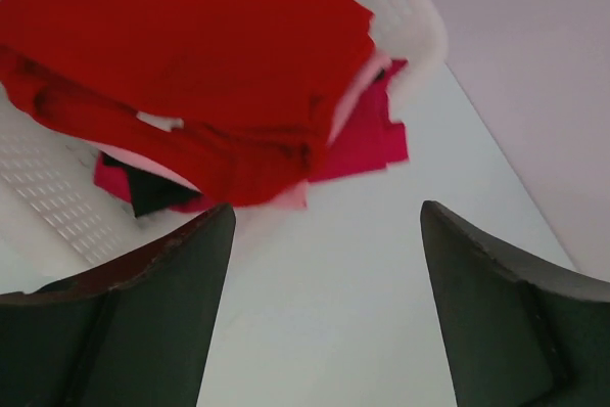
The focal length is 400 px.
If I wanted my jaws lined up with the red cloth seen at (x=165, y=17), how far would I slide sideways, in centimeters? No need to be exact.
left: 11 centimeters
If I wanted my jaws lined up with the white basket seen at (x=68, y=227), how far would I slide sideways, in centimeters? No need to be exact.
left: 15 centimeters
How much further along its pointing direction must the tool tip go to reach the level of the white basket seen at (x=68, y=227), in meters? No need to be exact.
0.04 meters
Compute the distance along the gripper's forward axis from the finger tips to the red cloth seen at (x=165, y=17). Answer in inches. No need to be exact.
7 inches
